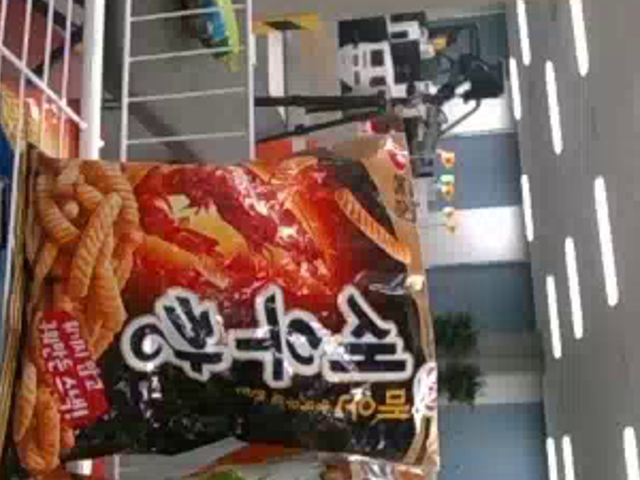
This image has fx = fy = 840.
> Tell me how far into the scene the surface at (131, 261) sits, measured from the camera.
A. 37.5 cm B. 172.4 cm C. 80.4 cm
A
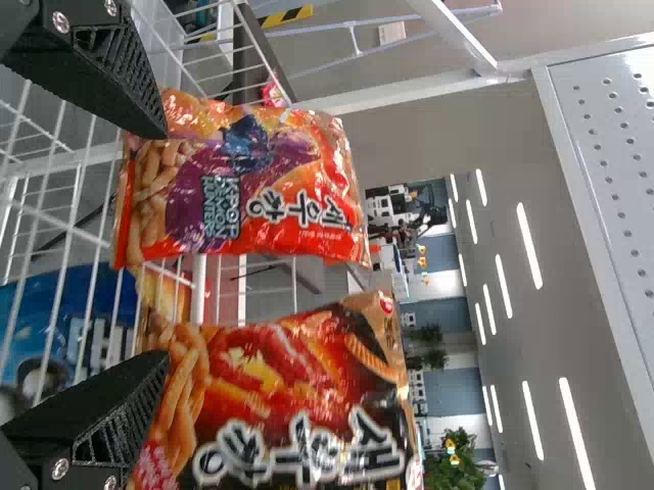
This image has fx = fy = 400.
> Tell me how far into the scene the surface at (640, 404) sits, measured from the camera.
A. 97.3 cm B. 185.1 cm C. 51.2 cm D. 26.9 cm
D
